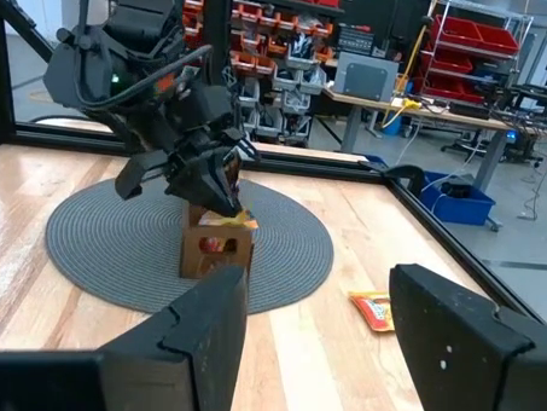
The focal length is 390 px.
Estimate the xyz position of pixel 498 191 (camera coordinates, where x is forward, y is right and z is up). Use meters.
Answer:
(3.253, 1.907, 0.118)

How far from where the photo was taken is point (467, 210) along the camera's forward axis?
249.4 centimetres

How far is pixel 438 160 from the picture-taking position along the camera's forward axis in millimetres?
3490

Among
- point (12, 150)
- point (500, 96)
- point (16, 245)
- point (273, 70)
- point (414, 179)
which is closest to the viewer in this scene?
point (16, 245)

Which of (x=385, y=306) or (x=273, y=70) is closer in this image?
(x=385, y=306)

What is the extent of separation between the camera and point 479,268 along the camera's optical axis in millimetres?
530

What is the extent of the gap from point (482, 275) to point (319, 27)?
5.995ft

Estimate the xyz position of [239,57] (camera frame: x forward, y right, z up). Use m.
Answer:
(2.054, -0.178, 0.781)

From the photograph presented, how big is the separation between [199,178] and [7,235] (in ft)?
0.759

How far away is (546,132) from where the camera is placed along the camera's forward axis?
2.324m

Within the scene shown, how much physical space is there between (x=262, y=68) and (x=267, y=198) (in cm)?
156.2

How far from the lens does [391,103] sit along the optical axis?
2.200 meters

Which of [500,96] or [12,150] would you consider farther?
[500,96]

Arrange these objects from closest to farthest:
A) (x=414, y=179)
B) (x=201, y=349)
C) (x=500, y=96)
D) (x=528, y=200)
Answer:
(x=201, y=349), (x=414, y=179), (x=500, y=96), (x=528, y=200)

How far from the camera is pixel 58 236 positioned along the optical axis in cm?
45.8

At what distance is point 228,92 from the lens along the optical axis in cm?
41.8

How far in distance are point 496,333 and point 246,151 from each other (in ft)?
2.255

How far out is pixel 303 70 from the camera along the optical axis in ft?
6.827

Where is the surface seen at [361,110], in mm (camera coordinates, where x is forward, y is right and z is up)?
(2323, 529, 569)

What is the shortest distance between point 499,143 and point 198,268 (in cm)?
274.2

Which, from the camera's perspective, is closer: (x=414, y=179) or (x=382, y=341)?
(x=382, y=341)

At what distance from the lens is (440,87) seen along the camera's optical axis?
128.47 inches

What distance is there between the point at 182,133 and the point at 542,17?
202.51 inches
